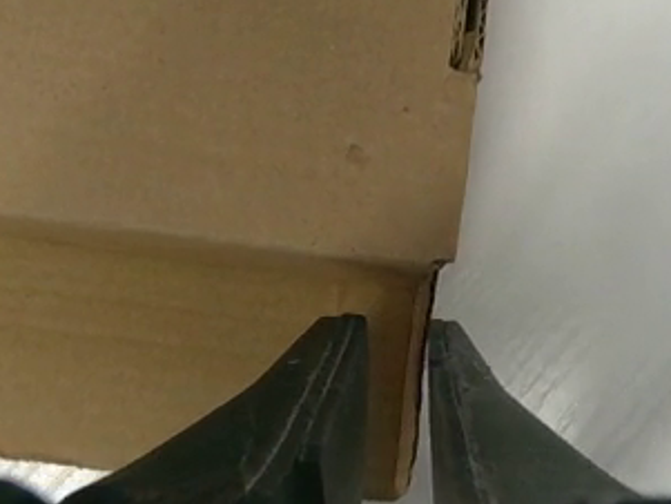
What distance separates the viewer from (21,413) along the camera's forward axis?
0.18 m

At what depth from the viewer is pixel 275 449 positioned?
0.09 meters

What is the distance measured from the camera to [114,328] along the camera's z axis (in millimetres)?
177

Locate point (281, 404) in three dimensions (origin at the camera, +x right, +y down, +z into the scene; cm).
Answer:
(-0.6, 1.8, 10.2)

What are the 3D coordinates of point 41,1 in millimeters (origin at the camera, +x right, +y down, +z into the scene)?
(-44, -37, 134)

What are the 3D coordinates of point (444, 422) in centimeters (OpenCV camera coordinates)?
(1.2, 1.9, 9.8)

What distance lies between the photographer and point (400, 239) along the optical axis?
5.24 inches

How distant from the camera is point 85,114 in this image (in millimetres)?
134

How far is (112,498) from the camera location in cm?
7.5

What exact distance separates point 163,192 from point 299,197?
0.02 m

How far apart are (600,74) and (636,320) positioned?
2.07 inches

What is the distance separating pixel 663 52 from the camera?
0.18m

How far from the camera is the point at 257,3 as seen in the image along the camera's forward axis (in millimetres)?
132

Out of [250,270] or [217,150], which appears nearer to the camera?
[217,150]

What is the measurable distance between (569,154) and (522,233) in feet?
0.06

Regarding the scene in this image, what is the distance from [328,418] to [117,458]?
3.68 inches

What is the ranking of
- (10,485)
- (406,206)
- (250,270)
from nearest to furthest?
(10,485)
(406,206)
(250,270)

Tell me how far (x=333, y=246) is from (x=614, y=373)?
0.08 meters

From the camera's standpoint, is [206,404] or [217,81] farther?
[206,404]

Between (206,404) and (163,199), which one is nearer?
(163,199)

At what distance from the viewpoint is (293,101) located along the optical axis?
0.13 metres

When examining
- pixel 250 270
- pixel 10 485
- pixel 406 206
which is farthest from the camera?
pixel 250 270
